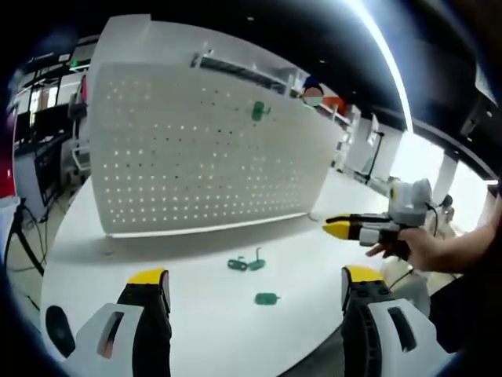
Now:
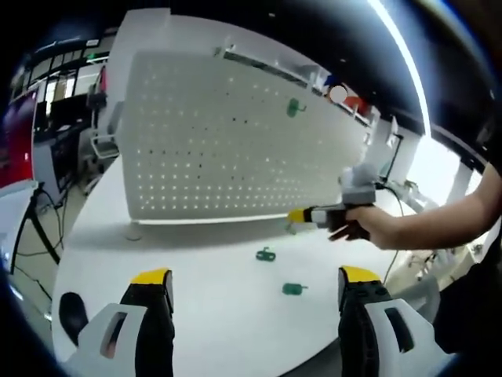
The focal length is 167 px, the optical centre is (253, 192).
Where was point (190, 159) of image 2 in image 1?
[161, 170]
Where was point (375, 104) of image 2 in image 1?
[355, 103]
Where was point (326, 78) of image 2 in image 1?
[305, 80]
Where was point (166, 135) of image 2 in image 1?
[132, 148]
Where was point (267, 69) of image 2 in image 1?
[242, 74]
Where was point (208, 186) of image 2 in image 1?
[180, 196]
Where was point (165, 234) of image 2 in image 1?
[139, 247]
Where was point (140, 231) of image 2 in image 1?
[115, 245]
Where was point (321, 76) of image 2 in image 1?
[300, 78]
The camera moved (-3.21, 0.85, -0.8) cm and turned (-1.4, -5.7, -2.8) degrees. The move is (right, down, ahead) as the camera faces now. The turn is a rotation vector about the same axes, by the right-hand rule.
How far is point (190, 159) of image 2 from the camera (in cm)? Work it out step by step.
Same point in image 1: (161, 170)
Lens distortion: too large to triangulate
Depth: about 31.4 cm
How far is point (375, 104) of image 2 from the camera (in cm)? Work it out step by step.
Same point in image 1: (355, 103)
Lens distortion: too large to triangulate
Depth: about 336.6 cm
